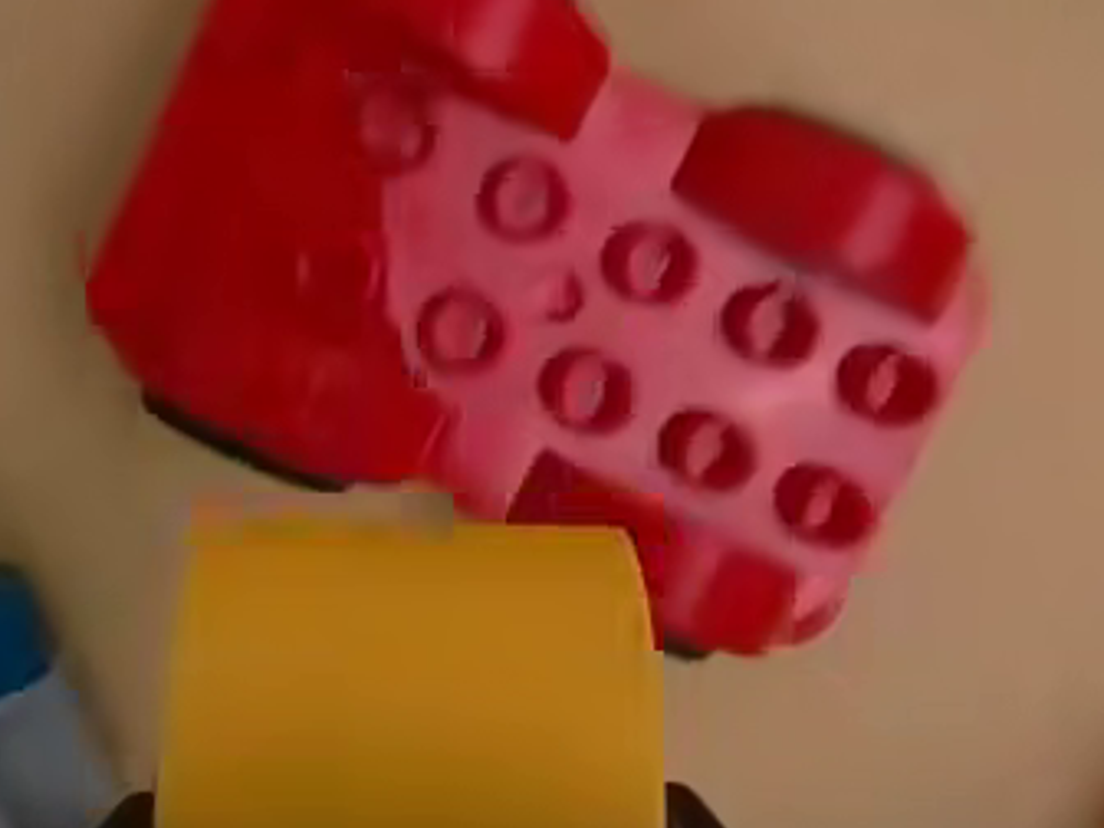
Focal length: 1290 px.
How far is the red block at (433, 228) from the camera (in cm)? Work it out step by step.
Physical span ≈ 9.0 cm
Opposite edges: (170, 105), (917, 454)
Span in pixels = √((917 - 170)² + (454 - 105)²) = 825 px
Distance = focal length · physical span / span in pixels = 1290 · 9.0 / 825 = 14.1 cm
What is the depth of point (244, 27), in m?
0.129
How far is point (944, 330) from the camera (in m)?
0.140
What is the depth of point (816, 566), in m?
0.143
